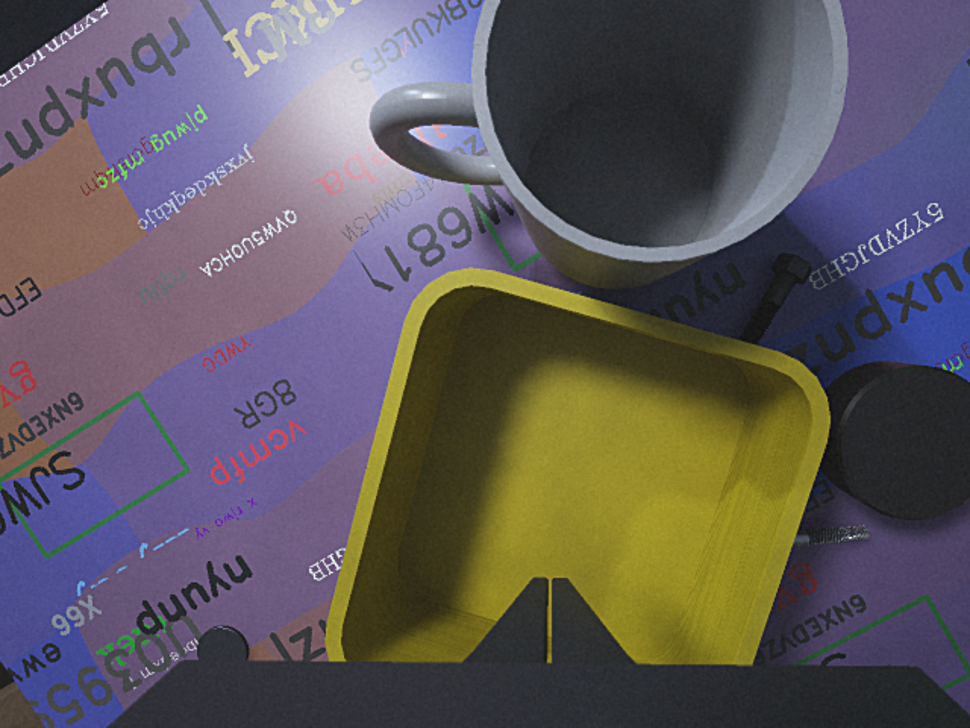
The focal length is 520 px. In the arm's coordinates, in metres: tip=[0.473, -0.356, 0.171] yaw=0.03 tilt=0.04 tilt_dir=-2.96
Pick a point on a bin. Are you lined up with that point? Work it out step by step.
Bin: at (575, 476)
Spot straight below the gripper: (557, 489)
Offset right in the picture ≈ 0.007 m
Offset up in the picture ≈ 0.005 m
Picture right, in the arm's axes = (cos(yaw), sin(yaw)) = (cos(0.03), sin(0.03)) = (1.000, 0.030)
Picture up, in the arm's axes = (-sin(yaw), cos(yaw)) = (-0.030, 1.000)
Move = offset right × picture right + offset up × picture up = 0.007 × (1.000, 0.030) + 0.005 × (-0.030, 1.000) = (0.007, 0.005) m
New position = tip + move = (0.473, -0.356) + (0.007, 0.005) = (0.480, -0.351) m
Distance to move = √(0.007² + 0.005²) = 0.009 m
Lined up (within 0.02 m)? 0.009 < 0.02, so yes
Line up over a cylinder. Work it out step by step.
Cylinder: at (908, 439)
Spot straight below the gripper: (557, 489)
Offset right in the picture ≈ 0.128 m
Offset up in the picture ≈ 0.027 m
Picture right, in the arm's axes = (cos(yaw), sin(yaw)) = (cos(0.03), sin(0.03)) = (1.000, 0.030)
Picture up, in the arm's axes = (-sin(yaw), cos(yaw)) = (-0.030, 1.000)
Move = offset right × picture right + offset up × picture up = 0.128 × (1.000, 0.030) + 0.027 × (-0.030, 1.000) = (0.127, 0.031) m
New position = tip + move = (0.473, -0.356) + (0.127, 0.031) = (0.600, -0.325) m
Distance to move = √(0.127² + 0.031²) = 0.131 m
Already lined up (within 0.02 m)? 0.131 ≥ 0.02, so no
